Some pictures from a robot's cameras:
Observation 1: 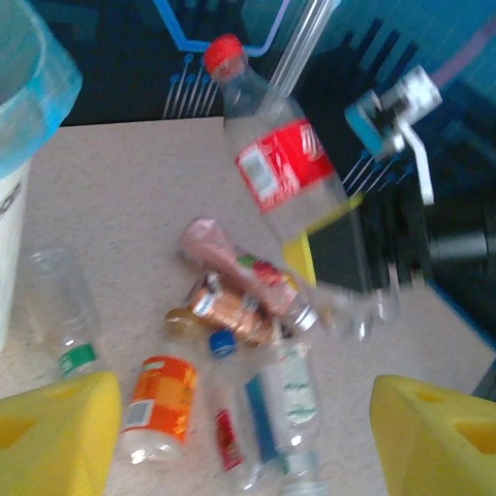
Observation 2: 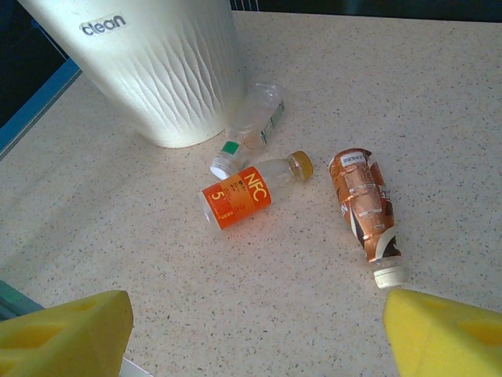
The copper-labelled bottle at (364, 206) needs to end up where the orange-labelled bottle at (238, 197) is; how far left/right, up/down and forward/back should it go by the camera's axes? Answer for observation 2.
left by 14.5 centimeters, up by 0.9 centimeters, forward by 3.6 centimeters
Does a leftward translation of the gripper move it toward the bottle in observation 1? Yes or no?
yes
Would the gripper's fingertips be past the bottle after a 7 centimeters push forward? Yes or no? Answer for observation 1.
no
